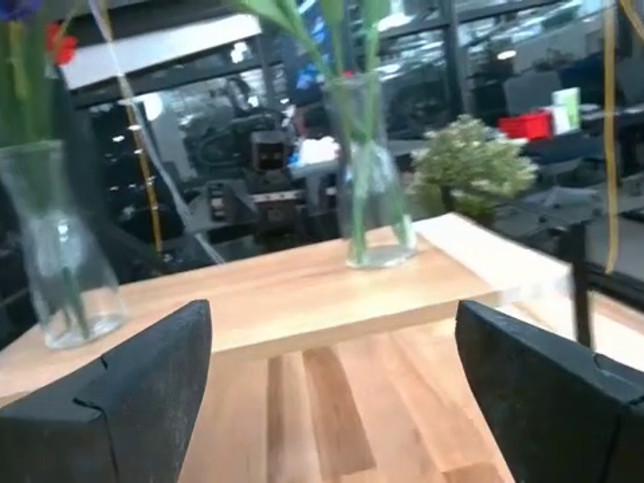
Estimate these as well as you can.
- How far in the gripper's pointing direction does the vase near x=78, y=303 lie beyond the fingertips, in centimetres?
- Still 17.8 centimetres.
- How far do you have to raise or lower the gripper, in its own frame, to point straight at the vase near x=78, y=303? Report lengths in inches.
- It's 3.7 inches down in the gripper's frame.
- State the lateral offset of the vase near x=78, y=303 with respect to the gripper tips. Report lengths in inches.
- It's 6.7 inches left.
